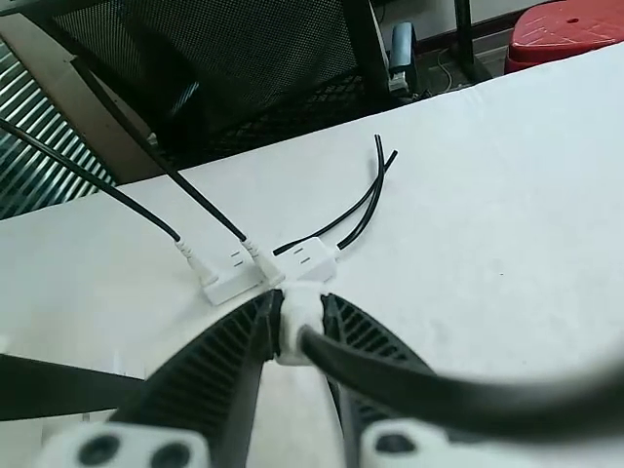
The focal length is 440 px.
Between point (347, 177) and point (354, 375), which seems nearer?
point (354, 375)

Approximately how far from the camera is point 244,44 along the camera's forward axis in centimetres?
59.1

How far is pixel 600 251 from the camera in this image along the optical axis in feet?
0.80

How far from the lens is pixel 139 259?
40.0cm

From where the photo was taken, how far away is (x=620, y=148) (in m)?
0.29

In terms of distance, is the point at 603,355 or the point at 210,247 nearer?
the point at 603,355

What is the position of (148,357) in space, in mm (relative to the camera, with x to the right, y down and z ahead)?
(-112, 92, 315)

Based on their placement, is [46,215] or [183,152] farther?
[183,152]

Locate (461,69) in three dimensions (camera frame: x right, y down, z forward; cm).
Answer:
(38.2, -39.0, 109.9)

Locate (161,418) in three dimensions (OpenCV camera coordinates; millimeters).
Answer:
(-26, 35, 81)

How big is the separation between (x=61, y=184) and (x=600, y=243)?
825mm

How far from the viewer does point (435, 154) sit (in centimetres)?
34.6

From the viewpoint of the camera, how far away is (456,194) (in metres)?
0.31

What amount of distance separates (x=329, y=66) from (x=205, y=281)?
1.303 feet

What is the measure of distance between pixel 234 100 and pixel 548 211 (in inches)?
19.08

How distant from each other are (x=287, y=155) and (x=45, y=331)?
0.26 metres

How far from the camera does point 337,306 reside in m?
0.12

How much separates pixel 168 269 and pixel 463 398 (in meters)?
0.33

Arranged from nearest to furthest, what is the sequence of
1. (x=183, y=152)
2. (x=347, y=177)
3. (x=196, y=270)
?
1. (x=196, y=270)
2. (x=347, y=177)
3. (x=183, y=152)

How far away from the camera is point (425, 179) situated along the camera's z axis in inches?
13.03

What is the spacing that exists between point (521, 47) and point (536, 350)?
73.0 centimetres

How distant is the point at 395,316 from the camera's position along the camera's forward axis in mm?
262

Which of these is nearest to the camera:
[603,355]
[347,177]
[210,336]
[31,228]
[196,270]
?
[210,336]
